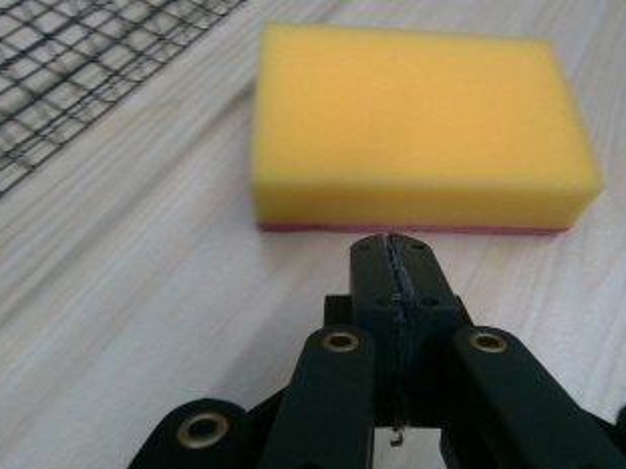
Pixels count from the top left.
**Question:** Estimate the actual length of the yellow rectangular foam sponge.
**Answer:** 110 mm

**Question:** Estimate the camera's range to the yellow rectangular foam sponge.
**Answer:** 140 mm

